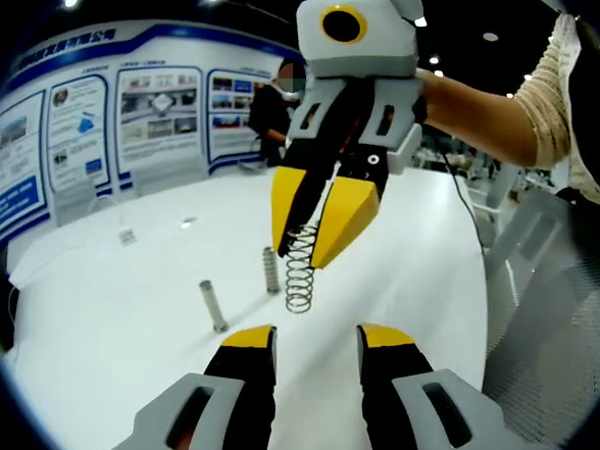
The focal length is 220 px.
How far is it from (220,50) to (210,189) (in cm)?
211.3

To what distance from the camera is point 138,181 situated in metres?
0.812

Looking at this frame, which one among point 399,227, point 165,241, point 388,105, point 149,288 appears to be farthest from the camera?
point 399,227

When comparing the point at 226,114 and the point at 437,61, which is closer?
the point at 226,114

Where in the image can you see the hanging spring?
[300, 272]

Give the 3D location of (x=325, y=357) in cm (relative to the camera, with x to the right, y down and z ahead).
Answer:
(2.0, 11.6, 16.2)

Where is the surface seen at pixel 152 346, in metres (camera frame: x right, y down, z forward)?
(-0.153, 0.123, 0.157)

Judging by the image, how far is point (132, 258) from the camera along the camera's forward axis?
1.025ft

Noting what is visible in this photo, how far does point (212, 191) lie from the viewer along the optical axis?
2.625 ft

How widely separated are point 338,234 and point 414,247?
30.3 centimetres

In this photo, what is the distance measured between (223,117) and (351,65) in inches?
97.14

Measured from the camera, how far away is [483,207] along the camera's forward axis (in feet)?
2.615

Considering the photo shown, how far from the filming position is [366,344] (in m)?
0.080

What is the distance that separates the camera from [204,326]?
0.638 feet

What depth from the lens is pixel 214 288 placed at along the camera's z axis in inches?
10.09

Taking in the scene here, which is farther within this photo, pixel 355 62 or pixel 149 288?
pixel 149 288

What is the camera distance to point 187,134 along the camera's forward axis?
1872 millimetres

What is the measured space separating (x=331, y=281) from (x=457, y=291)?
17.4 centimetres
